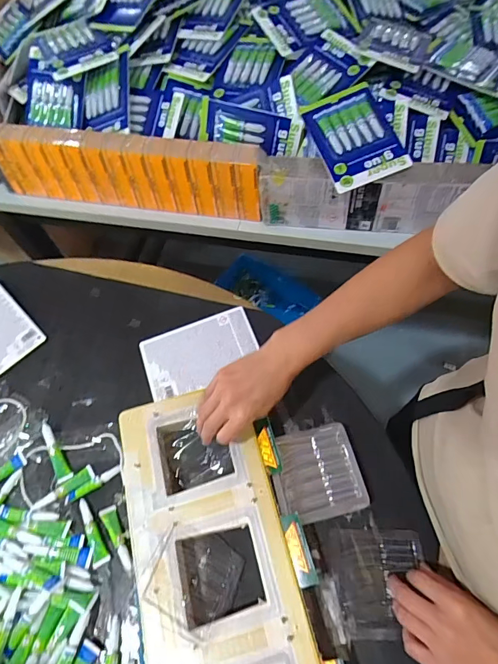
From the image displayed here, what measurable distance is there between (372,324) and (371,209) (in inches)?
10.45

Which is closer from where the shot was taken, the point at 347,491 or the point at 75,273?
the point at 347,491

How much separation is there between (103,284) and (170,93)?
0.356 meters

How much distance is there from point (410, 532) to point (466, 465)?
12.7 centimetres

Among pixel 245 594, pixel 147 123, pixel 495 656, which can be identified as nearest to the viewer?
pixel 495 656

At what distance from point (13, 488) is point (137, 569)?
0.210 metres

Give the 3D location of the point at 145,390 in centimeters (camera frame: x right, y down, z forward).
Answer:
(-15.0, 8.4, 59.7)

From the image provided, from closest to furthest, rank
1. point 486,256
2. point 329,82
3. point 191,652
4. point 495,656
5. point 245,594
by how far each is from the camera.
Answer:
point 486,256
point 495,656
point 191,652
point 245,594
point 329,82

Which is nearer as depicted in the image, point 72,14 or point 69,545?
point 69,545

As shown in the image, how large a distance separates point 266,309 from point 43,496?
3.726 feet

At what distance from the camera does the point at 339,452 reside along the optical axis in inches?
20.30

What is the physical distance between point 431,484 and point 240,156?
1.709ft

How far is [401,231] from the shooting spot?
2.229 feet

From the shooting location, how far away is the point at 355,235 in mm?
705

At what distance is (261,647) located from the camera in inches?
16.37

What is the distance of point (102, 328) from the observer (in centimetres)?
65.5

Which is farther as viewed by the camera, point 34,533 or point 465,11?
point 465,11

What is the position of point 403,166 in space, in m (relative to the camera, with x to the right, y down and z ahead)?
(0.226, -0.242, 0.601)

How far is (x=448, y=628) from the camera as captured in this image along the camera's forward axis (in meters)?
0.374

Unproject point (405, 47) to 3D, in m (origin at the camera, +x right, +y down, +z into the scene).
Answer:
(0.260, -0.471, 0.683)

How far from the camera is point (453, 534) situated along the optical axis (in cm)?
42.2

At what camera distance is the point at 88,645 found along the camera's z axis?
17.57 inches

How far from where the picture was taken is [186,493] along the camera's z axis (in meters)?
0.492
